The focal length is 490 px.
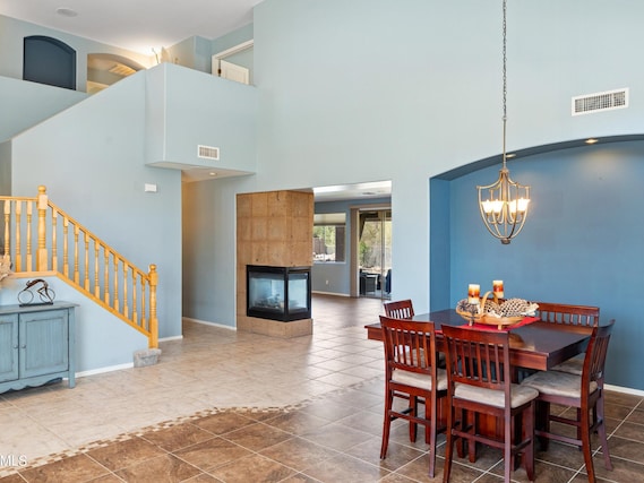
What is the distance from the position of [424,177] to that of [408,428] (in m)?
3.03

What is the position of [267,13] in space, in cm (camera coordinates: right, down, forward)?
(-89, -372, 786)

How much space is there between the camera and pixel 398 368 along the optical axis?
136 inches

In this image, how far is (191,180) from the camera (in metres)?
8.87

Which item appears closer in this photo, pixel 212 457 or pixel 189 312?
pixel 212 457

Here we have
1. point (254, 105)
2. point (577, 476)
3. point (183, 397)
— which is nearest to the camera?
point (577, 476)

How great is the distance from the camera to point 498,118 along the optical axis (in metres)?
5.29

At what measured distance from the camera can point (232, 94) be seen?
760 centimetres

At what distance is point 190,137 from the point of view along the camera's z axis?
7005 millimetres

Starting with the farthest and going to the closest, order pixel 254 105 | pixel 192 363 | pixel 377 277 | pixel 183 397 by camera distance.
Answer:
1. pixel 377 277
2. pixel 254 105
3. pixel 192 363
4. pixel 183 397

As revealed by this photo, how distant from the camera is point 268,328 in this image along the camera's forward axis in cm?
777

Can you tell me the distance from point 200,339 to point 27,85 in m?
4.89

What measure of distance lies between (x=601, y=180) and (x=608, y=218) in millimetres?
407

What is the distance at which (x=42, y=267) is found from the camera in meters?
5.11

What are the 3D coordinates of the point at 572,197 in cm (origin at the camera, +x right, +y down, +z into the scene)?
(269, -48, 531)

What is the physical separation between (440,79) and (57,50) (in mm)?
7408

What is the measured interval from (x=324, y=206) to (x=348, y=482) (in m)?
11.1

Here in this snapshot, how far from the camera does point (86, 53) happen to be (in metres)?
9.28

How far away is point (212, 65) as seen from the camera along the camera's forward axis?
30.0 feet

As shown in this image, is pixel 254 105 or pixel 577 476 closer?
pixel 577 476

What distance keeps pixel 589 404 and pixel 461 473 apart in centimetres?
95

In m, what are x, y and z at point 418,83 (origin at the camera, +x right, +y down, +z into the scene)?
(1.18, -1.94, 5.98)
